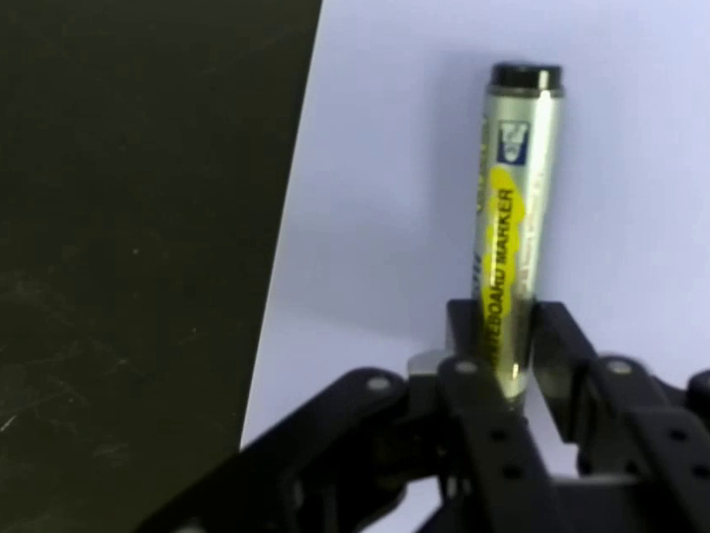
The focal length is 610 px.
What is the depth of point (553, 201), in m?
0.17
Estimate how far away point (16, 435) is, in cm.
20.6
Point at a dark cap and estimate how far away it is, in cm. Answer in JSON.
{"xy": [517, 75], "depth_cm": 14.3}
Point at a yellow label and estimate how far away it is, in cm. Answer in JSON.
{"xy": [502, 193], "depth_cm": 15.1}
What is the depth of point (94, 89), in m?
0.16
